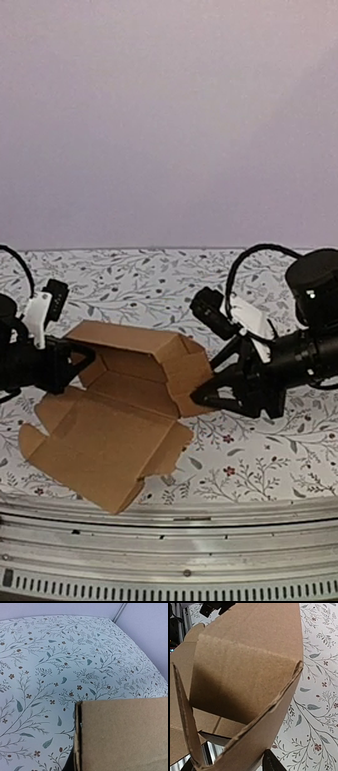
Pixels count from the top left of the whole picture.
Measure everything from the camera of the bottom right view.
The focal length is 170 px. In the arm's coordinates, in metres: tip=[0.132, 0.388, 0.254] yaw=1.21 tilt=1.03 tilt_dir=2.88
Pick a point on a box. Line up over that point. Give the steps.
Box: pixel (244, 662)
Spot straight below the gripper: (252, 765)
Error right in the picture ≈ 0.015 m (as if seen from straight overhead; perspective puts the point's pixel left of the landing spot)
Error up in the picture ≈ 0.037 m
Picture right, in the arm's axes = (cos(yaw), sin(yaw)) = (cos(1.21), sin(1.21)) = (0.353, 0.936)
Picture up, in the arm's axes = (-sin(yaw), cos(yaw)) = (-0.936, 0.353)
Move = error right × picture right + error up × picture up = 0.015 × (0.353, 0.936) + 0.037 × (-0.936, 0.353) = (-0.029, 0.027) m
New position = tip + move = (0.132, 0.388) + (-0.029, 0.027) = (0.103, 0.415) m
Distance to move = √((-0.029)² + 0.027²) = 0.040 m
Lined up before the move (within 0.02 m)? 0.040 ≥ 0.02, so no
